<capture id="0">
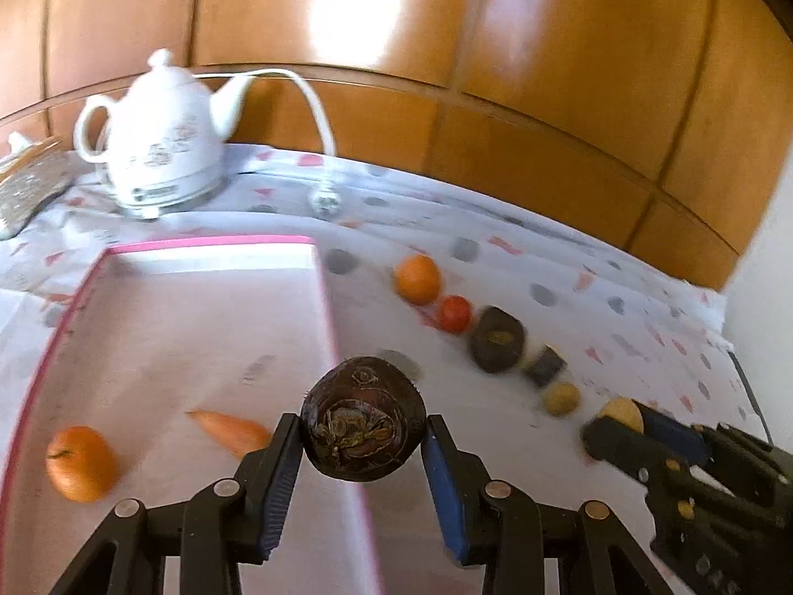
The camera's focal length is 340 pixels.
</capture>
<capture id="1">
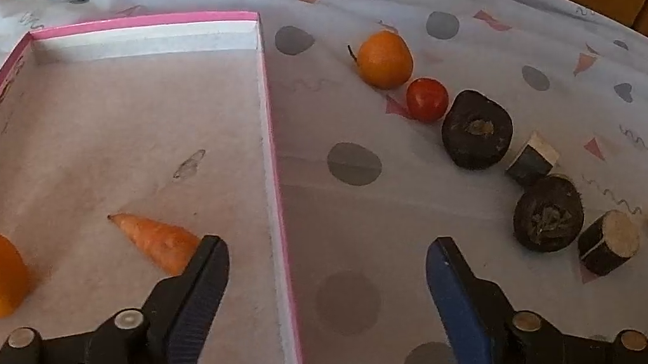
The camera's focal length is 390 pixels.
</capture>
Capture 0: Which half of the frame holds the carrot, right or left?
Left.
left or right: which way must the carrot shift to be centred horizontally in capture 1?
Right.
